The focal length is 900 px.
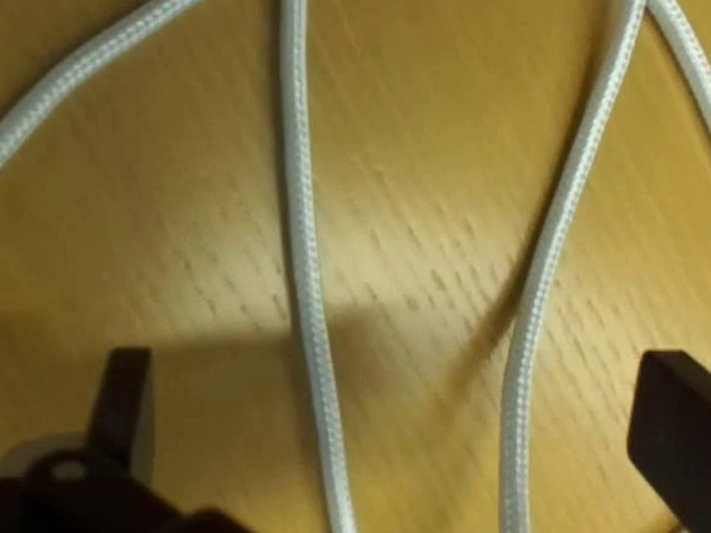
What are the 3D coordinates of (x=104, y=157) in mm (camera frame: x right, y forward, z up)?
(-56, 194, 24)

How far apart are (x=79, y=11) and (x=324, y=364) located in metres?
0.098

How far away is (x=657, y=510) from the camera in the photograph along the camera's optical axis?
0.255 metres

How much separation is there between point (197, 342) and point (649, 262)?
12.3cm

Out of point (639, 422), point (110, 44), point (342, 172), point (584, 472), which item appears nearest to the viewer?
point (639, 422)

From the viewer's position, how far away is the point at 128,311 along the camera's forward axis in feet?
0.645

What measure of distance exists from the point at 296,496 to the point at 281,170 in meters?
0.077

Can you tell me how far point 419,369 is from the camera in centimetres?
22.5

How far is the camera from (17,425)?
0.189 m

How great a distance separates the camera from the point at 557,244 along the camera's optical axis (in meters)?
0.236

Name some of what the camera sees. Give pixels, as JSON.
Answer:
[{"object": "rope", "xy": [304, 216]}]

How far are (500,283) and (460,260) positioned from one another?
0.013 metres

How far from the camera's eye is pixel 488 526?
0.768ft

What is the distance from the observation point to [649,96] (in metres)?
0.248

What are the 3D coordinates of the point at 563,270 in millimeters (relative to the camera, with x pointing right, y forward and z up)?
(52, 240, -1)

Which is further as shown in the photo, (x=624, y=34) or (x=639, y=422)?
(x=624, y=34)

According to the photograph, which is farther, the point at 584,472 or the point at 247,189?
the point at 584,472

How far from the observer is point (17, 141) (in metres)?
0.184
